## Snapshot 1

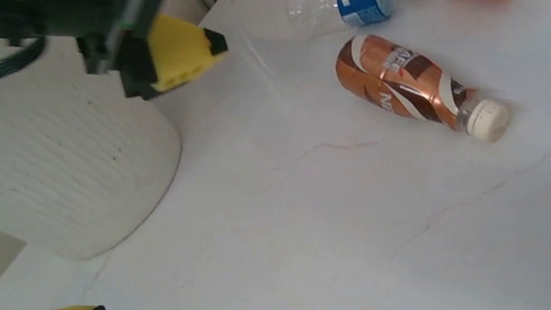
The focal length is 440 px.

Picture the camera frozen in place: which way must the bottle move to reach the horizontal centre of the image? left
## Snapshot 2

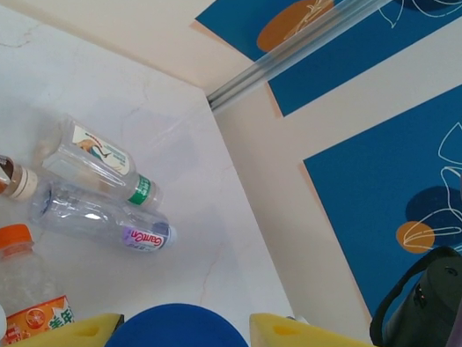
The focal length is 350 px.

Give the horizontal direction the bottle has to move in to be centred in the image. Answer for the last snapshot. right
